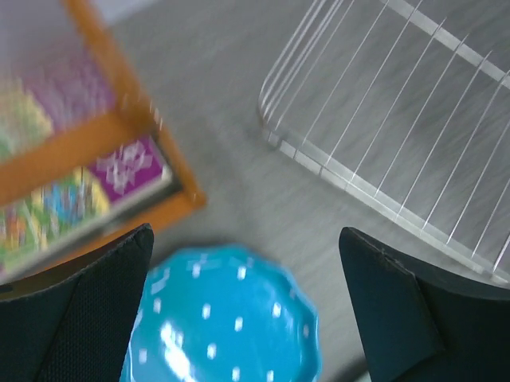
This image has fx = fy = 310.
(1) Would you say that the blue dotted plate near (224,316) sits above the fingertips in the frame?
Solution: No.
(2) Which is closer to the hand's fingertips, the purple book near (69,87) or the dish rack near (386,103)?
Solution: The purple book.
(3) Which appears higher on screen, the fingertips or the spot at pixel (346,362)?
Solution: The fingertips.
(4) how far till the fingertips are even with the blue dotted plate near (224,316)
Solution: 1.9 cm.
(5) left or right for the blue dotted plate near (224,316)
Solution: Left.
